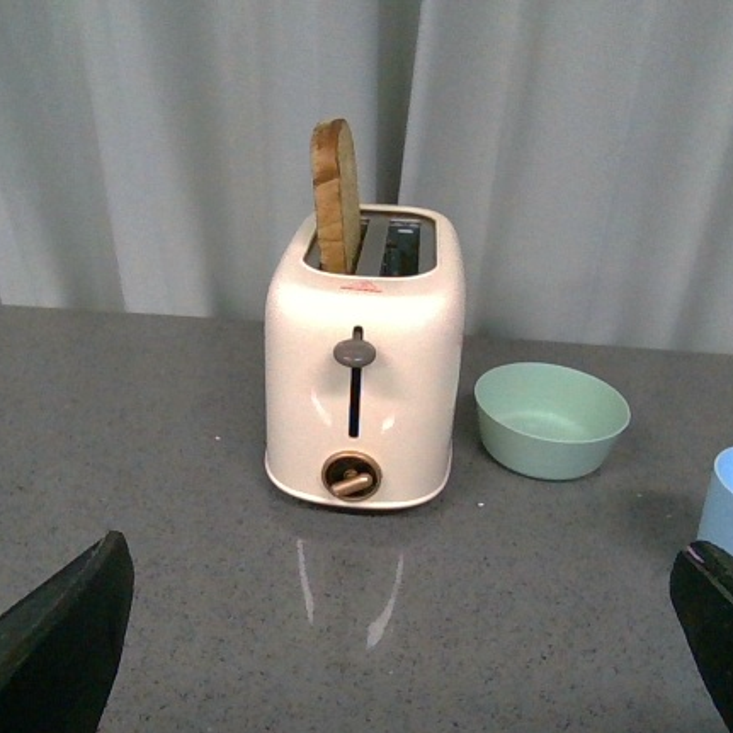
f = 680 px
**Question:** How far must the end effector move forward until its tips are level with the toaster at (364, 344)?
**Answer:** 11 inches

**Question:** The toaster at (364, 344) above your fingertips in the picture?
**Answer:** yes

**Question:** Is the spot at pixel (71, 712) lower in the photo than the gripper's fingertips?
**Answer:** yes

